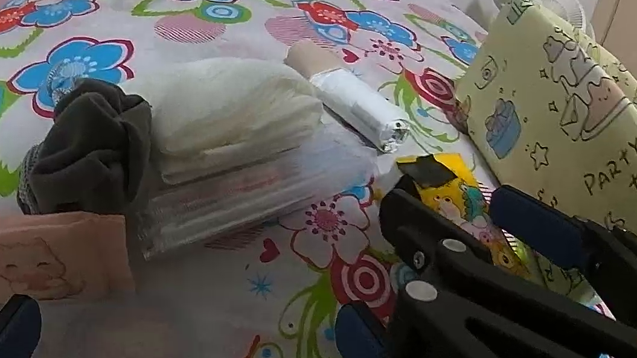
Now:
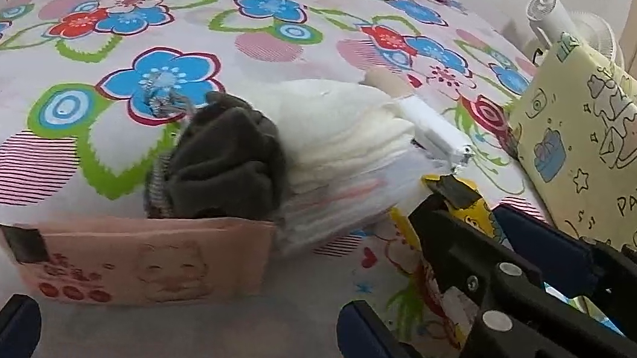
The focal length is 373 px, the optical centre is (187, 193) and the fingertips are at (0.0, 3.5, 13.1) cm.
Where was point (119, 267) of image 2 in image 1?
out of view
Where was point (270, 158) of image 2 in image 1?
[124, 145]
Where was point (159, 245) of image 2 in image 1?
[8, 243]
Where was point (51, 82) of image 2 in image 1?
out of view
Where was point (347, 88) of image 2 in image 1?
[248, 65]
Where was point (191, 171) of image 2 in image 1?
[42, 164]
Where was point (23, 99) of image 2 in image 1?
out of view
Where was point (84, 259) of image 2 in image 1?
out of view
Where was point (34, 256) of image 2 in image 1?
out of view
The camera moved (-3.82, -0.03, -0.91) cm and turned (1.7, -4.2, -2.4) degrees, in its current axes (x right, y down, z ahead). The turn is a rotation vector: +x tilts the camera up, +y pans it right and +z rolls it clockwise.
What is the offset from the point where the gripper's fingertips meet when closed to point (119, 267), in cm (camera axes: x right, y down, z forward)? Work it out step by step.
In image 1: out of view, so can't triangulate
Depth ~ 12.0 cm
Right of the camera = (x - centre x) * depth / focal length = (119 - 187) * 12.0 / 373 = -2.2 cm
Down from the camera = (y - centre y) * depth / focal length = (267 - 193) * 12.0 / 373 = 2.4 cm
Offset = (right, down, depth) - fingertips = (-2.2, 2.4, 12.0) - (0.0, 3.5, 13.1) = (-2.2, -1.1, -1.1) cm
If I closed now, would that point be between the fingertips? maybe
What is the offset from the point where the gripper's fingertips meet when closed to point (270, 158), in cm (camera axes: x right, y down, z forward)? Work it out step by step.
In image 1: (124, 145)
Lens distortion: small
Without the rotation = (124, 145) rotated by (-1.7, 4.2, 2.4) degrees = (154, 155)
Parallax in x = 154 - 270 = -116 px
Pixels from centre = 154 - 187 = -33 px
Depth = (focal length * move right - pixels from centre * move ahead) / parallax = (373 * (-3.82) - (-33) * (-0.91)) / (-116) = (-1424.86 - 30.03) / (-116) = -1454.89 / (-116) = 12.5 cm
Right of the camera = (x - centre x) * depth / focal length = (270 - 187) * 12.5 / 373 = 2.8 cm
Down from the camera = (y - centre y) * depth / focal length = (158 - 193) * 12.5 / 373 = -1.2 cm
Offset = (right, down, depth) - fingertips = (2.8, -1.2, 12.5) - (0.0, 3.5, 13.1) = (2.8, -4.7, -0.6) cm
If I closed now, would that point be between the fingertips? no
